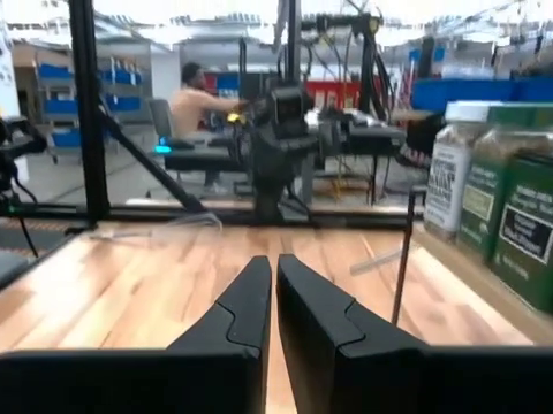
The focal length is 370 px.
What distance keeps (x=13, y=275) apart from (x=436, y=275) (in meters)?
0.635

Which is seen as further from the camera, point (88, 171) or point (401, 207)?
point (401, 207)

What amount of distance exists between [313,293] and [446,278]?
0.559 metres

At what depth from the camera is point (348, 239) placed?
2.350 feet

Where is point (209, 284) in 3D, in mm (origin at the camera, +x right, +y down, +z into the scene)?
(-96, 110, 524)

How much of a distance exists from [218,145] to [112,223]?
0.647 metres

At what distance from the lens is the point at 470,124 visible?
0.285 metres

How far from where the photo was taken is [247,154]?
1.883ft

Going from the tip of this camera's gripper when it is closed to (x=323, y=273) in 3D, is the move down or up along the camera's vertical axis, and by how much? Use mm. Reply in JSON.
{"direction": "down", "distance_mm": 82}

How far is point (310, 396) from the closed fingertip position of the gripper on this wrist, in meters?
0.040

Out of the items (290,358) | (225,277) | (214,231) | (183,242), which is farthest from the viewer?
(214,231)

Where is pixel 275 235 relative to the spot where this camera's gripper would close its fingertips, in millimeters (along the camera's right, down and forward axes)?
(-2, 36, 619)

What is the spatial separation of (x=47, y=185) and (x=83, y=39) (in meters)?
3.704

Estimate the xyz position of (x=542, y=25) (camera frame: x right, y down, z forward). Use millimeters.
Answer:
(2680, -1843, 4072)

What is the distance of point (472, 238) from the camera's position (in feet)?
0.895

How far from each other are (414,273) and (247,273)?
553 mm

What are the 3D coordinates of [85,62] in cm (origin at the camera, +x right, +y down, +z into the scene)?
(-35.7, -27.1, 66.6)

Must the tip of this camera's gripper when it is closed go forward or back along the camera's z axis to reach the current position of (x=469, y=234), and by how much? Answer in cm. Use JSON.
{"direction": "forward", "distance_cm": 16.8}

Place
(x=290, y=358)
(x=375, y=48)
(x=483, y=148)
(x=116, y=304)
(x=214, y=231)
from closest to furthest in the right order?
(x=290, y=358) → (x=483, y=148) → (x=116, y=304) → (x=214, y=231) → (x=375, y=48)

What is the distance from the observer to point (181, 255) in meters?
0.614

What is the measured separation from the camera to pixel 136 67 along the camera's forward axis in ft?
13.873

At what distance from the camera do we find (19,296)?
0.464 m

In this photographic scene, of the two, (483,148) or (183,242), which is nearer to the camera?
(483,148)

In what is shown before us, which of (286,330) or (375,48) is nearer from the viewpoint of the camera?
(286,330)

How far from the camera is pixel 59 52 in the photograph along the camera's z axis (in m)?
4.758

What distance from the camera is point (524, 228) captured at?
224 mm

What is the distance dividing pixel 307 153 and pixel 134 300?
34.1cm
